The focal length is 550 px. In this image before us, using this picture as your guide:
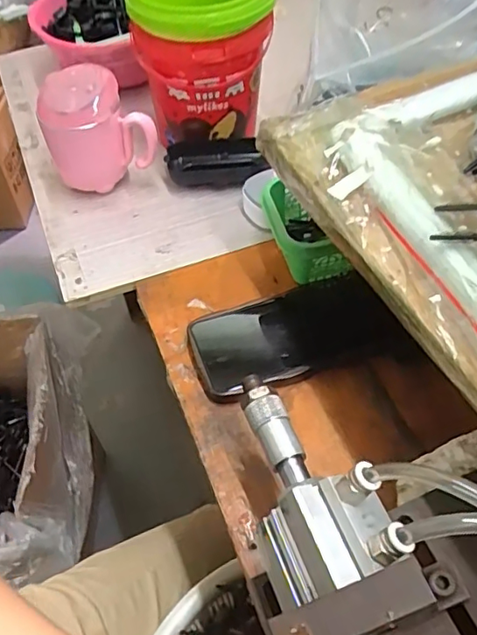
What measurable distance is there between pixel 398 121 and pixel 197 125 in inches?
10.03

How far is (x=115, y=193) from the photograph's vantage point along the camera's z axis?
1.866 ft

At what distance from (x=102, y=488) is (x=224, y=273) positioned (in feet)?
2.66

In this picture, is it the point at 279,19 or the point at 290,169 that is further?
the point at 279,19

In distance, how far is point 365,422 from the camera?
400mm

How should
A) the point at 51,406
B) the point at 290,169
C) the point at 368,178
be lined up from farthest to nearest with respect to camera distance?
the point at 51,406, the point at 290,169, the point at 368,178

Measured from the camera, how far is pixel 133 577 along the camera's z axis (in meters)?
0.50

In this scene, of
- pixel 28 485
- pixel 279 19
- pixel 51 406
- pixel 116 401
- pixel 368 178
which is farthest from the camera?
pixel 116 401

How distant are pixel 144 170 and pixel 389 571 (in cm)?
44.8

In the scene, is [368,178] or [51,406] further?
[51,406]

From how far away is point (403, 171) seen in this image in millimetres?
342

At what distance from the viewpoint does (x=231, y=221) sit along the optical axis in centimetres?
53.9

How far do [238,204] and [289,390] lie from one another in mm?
220

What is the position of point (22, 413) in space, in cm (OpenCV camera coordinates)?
(-38.4, 17.0, 93.9)

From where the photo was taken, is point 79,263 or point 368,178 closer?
point 368,178

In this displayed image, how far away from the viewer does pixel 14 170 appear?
1475 millimetres

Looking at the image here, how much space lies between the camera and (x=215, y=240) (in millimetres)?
522

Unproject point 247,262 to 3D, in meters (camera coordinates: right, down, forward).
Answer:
(0.007, -0.048, 0.498)

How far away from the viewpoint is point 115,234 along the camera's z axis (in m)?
0.53

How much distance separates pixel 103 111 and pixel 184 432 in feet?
2.53

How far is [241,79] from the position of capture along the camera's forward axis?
540 millimetres

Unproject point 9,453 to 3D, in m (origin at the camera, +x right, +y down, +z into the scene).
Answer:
(-0.378, 0.224, 0.866)

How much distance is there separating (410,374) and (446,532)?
7.14 inches
